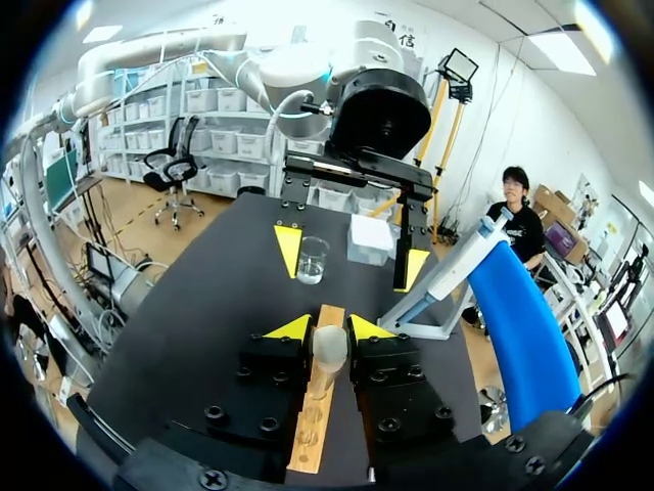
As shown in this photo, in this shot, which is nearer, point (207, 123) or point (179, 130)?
point (179, 130)

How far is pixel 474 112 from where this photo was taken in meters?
1.655

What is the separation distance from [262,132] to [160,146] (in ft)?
4.489

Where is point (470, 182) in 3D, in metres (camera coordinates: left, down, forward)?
(-1.654, -0.668, 2.117)

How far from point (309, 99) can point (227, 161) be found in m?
2.380

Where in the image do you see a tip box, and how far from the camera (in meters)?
[370,240], 0.514 meters

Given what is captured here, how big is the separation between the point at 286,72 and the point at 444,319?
21.85 inches

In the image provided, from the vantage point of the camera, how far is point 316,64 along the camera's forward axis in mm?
225

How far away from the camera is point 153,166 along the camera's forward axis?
1.874 m

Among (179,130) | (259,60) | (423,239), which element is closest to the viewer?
(423,239)

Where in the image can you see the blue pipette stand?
(511,318)

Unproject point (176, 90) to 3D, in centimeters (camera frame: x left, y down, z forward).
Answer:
(171.7, -164.1, 148.0)

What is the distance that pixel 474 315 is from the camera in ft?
4.360

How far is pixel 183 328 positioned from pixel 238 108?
191.2 cm

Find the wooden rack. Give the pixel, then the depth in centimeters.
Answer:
(309, 423), 16.7 centimeters

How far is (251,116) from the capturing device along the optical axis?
5.165 feet

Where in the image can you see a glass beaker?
(312, 261)

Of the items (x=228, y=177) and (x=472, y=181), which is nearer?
(x=228, y=177)

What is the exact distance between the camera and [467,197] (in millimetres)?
2227

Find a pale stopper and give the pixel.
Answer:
[329, 351]

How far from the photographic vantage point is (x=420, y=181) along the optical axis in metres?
0.177

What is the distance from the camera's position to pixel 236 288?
0.400 metres
